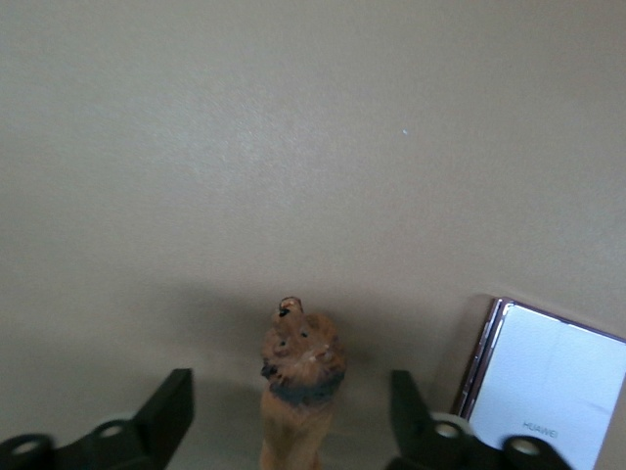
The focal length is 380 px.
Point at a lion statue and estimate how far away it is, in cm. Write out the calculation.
Location: (298, 376)
Edge pixels: (266, 383), (341, 384)
Span in pixels = sqrt((341 - 266)**2 + (384 - 383)**2) = 75 px
Actual span ~ 3.0 cm
Distance from the camera = focal length * actual span / span in pixels = 380 * 3.0 / 75 = 15.2 cm
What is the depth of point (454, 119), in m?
0.200
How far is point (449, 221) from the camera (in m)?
0.202
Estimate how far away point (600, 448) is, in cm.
20.9
